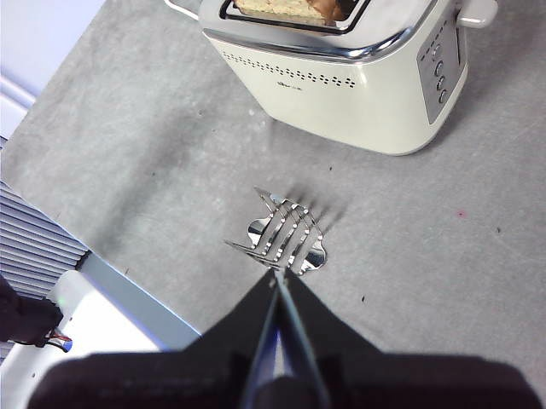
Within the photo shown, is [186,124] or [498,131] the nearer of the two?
[498,131]

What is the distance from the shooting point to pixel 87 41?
87.4 centimetres

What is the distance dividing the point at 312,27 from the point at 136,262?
1.316 ft

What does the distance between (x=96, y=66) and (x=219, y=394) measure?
904 mm

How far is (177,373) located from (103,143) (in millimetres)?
723

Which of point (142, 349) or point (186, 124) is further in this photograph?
point (186, 124)

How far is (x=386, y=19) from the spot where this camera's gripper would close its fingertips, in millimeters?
256

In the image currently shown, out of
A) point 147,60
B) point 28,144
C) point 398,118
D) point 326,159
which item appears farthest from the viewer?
point 28,144

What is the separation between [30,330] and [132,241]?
0.18 m

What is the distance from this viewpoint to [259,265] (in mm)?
469

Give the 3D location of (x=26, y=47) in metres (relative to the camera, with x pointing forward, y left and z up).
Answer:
(1.185, 0.782, 0.482)

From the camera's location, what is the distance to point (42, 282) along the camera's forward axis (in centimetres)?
141.8

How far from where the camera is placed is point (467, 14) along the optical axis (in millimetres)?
322

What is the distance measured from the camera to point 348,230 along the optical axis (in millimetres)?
437

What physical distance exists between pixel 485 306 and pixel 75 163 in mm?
689

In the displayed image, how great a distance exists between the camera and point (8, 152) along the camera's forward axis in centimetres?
83.6

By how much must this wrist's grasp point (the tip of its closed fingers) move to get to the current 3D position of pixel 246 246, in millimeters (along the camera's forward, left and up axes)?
(364, 43, -26)

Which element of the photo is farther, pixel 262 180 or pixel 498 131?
pixel 262 180

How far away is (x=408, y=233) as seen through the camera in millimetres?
408

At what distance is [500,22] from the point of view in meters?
0.46

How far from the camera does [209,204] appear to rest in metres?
0.54

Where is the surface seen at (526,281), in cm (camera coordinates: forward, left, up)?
(34.7, -22.2, -7.1)

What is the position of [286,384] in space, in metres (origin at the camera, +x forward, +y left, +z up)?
(0.075, -0.001, -0.035)

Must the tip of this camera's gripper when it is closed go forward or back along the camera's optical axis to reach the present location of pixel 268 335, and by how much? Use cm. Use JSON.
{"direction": "back", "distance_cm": 2.6}

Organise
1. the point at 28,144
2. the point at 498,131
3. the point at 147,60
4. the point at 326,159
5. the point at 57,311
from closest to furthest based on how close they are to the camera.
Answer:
the point at 498,131, the point at 326,159, the point at 57,311, the point at 147,60, the point at 28,144

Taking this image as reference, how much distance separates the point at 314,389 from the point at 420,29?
297mm

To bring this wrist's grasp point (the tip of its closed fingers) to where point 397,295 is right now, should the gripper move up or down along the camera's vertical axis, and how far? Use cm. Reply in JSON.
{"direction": "down", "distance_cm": 6.3}
